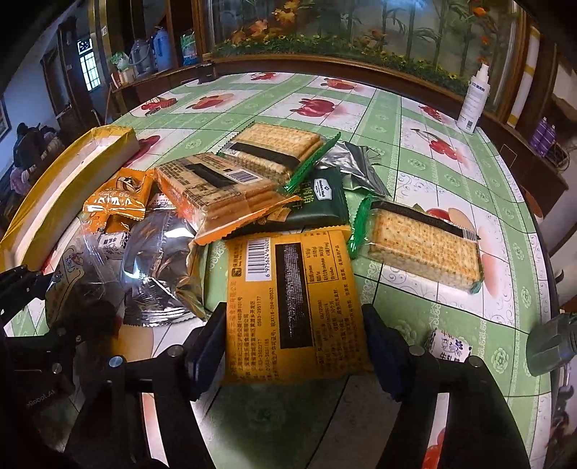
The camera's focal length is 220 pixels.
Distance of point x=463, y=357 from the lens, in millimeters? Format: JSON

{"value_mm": 89}

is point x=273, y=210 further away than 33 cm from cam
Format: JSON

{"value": false}

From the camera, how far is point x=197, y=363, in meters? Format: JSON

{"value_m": 0.068}

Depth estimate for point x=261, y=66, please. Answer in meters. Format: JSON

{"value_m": 0.928}

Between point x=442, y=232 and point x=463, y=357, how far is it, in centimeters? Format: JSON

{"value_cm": 8.7}

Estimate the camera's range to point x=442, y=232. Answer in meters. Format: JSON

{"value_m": 0.133}

